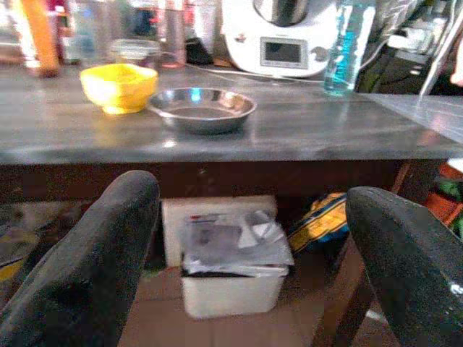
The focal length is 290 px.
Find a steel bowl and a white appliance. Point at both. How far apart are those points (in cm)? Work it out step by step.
Steel bowl: at (201, 108), depth ≈ 45.6 cm
White appliance: at (281, 37), depth ≈ 73.5 cm
Offset across the image ≈ 29.5 cm
Depth offset = 73.5 − 45.6 = 27.9 cm
Straight-line distance = √(offset across the image² + depth offset²) = √(29.5² + 27.9²) = 40.6 cm
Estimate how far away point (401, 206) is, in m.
0.079
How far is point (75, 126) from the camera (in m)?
0.384
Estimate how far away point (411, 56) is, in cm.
79.0
